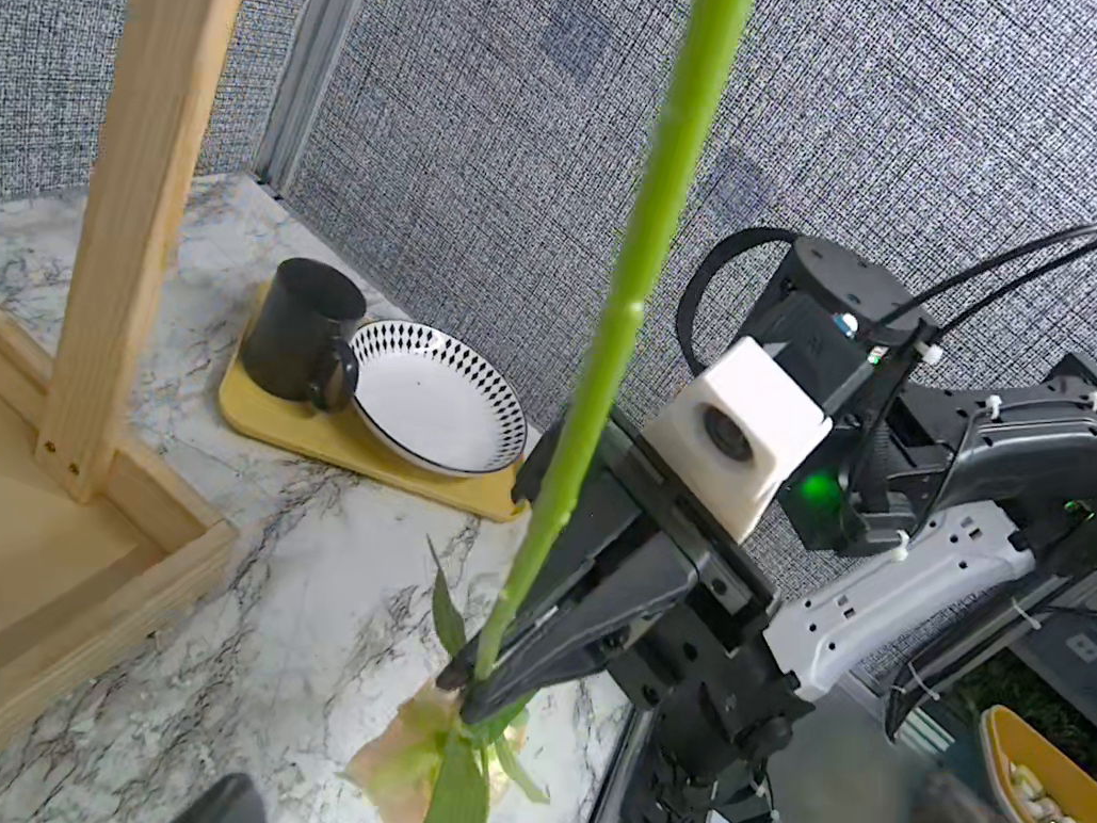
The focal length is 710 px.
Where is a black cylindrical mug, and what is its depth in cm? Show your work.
Pixel: (297, 354)
Opposite edges: (284, 397), (341, 273)
Size in pixels = √((341 - 284)² + (397 - 273)²) = 136 px
True size ≈ 11.6 cm
Distance from the camera = focal length · true size / size in pixels = 710 · 11.6 / 136 = 60.6 cm
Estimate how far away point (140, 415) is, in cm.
55.4
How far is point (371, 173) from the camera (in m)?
0.900
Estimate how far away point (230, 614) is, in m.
0.490
